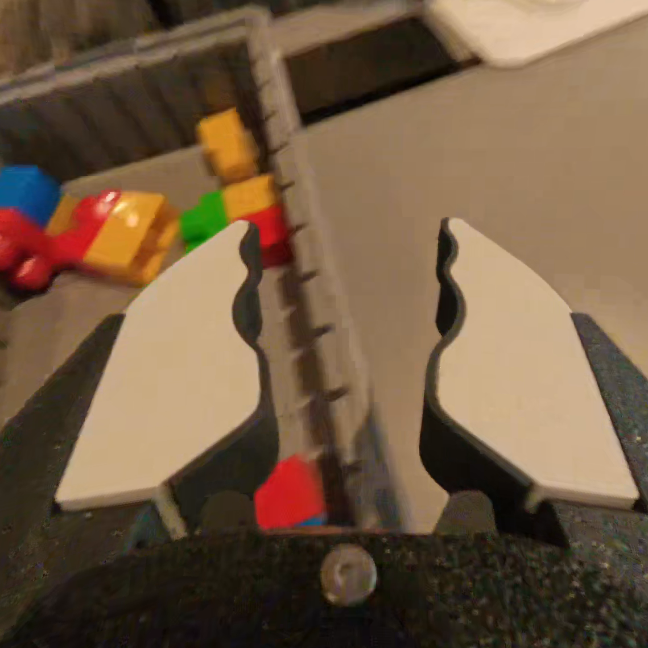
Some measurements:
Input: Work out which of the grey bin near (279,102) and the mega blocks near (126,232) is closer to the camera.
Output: The grey bin
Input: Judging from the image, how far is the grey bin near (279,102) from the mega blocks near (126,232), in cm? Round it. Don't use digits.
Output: Fifteen centimetres
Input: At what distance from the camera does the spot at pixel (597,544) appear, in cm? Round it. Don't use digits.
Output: Six centimetres
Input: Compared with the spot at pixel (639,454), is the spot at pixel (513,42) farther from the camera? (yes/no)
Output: Yes
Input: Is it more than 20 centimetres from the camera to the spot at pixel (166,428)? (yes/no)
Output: No
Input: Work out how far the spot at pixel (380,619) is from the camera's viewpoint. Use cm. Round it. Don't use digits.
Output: Five centimetres
